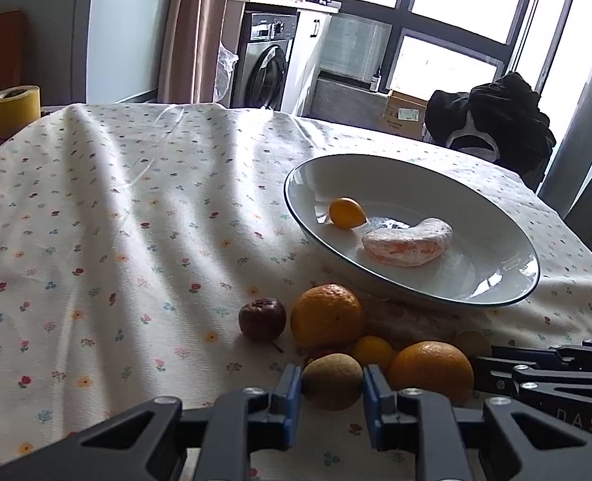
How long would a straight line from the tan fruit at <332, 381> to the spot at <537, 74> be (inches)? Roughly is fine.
83in.
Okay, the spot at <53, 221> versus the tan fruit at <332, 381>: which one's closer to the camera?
The tan fruit at <332, 381>.
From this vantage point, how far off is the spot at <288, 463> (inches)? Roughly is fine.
6in.
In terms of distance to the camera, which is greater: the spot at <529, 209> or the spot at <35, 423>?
The spot at <529, 209>.
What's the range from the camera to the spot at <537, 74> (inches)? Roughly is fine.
64in.
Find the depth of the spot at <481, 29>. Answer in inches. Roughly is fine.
90in.
